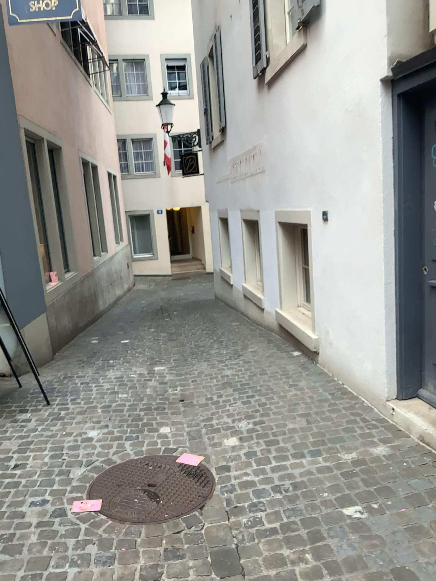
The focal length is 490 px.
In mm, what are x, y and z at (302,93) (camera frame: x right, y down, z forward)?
(757, -1703, 4336)

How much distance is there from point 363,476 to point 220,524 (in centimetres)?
82

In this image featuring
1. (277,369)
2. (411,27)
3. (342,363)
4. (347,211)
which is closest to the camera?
(411,27)

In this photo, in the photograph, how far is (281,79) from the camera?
4.94m

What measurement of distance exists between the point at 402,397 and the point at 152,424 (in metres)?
1.75

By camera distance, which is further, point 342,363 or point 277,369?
point 277,369

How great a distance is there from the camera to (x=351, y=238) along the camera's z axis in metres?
3.55

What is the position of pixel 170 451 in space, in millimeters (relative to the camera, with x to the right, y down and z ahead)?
(-299, 1073, 3115)

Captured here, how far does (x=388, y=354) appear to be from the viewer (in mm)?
3209

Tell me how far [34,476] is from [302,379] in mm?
2271

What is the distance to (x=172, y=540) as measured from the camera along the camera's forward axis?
225cm

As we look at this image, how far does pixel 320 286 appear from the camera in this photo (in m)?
4.33

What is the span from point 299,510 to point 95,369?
3032 mm

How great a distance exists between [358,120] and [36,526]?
9.94 feet

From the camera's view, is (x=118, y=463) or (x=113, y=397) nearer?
(x=118, y=463)

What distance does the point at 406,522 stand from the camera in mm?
2219

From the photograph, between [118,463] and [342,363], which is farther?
[342,363]

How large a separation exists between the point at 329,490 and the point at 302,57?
138 inches

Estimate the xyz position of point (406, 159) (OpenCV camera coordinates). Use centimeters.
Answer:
(117, -77, 300)

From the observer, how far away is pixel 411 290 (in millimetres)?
3121

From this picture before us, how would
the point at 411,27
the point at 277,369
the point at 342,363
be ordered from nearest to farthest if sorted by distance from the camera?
the point at 411,27
the point at 342,363
the point at 277,369

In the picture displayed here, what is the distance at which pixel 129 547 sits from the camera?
220 centimetres

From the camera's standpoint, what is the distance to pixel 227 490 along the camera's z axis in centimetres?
264
